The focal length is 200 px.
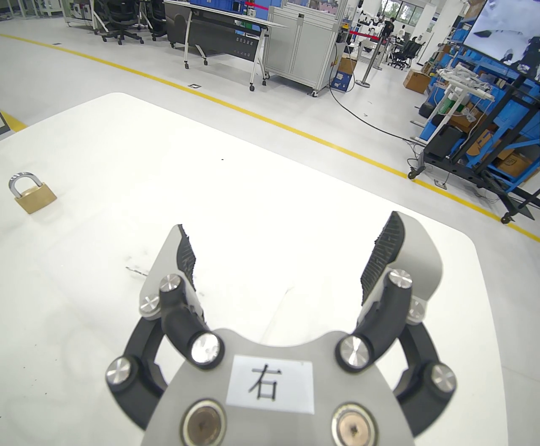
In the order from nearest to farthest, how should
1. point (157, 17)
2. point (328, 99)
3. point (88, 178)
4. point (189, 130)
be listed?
point (88, 178), point (189, 130), point (328, 99), point (157, 17)

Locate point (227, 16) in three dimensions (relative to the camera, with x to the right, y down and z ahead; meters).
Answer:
(-0.469, -2.048, 2.007)

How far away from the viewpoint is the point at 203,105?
6.618 ft

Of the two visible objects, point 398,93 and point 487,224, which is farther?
point 398,93

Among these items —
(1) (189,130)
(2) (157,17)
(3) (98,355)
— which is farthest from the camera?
(2) (157,17)

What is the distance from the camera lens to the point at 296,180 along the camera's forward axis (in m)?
0.429

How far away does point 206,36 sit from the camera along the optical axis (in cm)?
236.0

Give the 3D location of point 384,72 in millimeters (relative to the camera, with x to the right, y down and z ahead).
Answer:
(2478, -3061, 4310)

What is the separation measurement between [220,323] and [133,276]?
0.129 metres

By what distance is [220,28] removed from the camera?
2.235 metres

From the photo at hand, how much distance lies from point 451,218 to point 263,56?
2799mm

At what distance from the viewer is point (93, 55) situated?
2456 millimetres

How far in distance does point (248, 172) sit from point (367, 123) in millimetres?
2548

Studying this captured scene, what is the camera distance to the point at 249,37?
2202mm

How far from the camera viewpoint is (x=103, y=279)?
242 mm

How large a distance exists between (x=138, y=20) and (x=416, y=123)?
14.354 ft

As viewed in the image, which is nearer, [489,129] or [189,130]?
[189,130]

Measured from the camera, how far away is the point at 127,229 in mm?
289

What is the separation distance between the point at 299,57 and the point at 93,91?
7.839 feet

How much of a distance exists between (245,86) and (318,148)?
4.640ft

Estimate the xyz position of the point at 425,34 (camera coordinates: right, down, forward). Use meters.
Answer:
(3.476, -4.000, 4.205)

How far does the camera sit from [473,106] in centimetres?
191.9

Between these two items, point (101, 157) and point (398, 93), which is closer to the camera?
point (101, 157)
